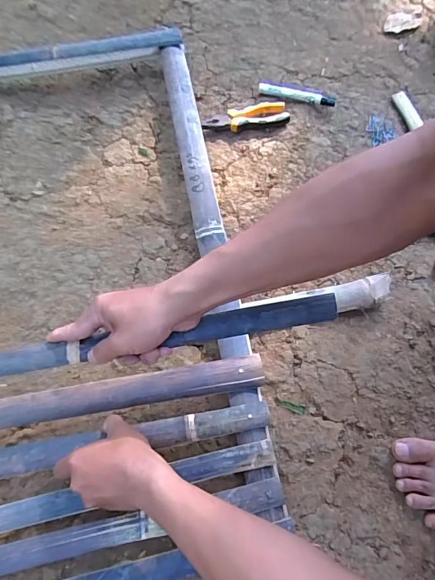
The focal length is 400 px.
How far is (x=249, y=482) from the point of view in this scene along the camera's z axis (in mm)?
472

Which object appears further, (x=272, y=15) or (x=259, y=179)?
(x=272, y=15)

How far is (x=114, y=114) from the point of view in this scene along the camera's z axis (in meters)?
0.786

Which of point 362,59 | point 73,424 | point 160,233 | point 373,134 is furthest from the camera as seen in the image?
point 362,59

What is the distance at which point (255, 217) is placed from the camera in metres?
0.676

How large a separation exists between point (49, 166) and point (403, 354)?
0.657 m

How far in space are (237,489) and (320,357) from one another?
0.215m

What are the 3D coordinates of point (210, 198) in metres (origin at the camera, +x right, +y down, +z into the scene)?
(-0.008, -0.136, 0.641)

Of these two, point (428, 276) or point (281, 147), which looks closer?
point (428, 276)

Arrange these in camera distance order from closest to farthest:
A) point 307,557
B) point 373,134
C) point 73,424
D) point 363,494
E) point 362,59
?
point 307,557
point 363,494
point 73,424
point 373,134
point 362,59

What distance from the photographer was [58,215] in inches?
27.67

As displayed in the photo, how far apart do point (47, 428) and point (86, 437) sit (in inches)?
3.43

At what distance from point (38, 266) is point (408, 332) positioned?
575mm

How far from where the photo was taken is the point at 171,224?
0.683 meters

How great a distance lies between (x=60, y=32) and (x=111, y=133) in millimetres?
300

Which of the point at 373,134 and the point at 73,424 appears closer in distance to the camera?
the point at 73,424

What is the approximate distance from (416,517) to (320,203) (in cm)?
42.6

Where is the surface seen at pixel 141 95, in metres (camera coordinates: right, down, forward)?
(-0.134, -0.347, 0.800)

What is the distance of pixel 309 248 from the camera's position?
0.344 meters

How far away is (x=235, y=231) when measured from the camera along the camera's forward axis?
668 millimetres

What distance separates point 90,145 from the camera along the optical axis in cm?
75.5

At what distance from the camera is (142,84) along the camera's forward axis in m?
0.814

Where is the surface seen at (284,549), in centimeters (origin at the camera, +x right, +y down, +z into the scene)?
(5.3, 20.7, 28.6)
